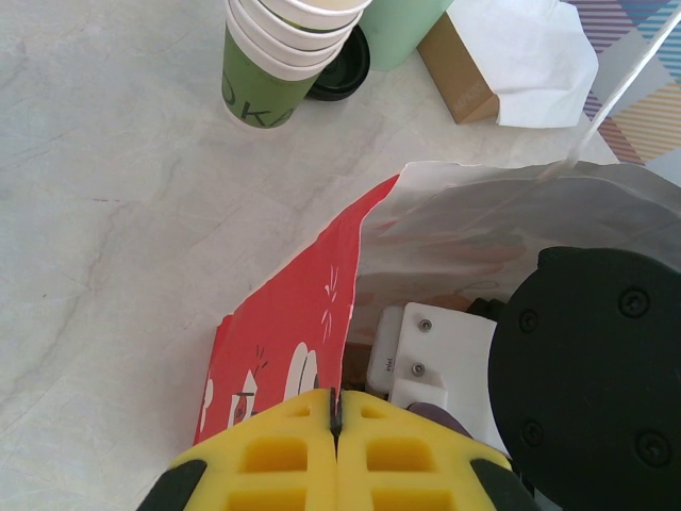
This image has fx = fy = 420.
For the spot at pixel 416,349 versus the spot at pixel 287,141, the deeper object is the spot at pixel 287,141.
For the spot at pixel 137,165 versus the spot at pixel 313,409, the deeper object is the spot at pixel 137,165.
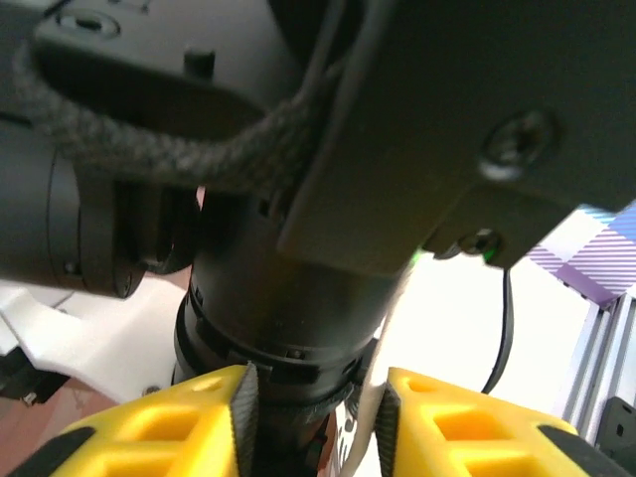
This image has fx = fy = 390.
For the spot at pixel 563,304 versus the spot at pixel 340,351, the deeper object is the spot at pixel 563,304.
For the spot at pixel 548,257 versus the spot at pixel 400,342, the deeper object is the spot at pixel 548,257.
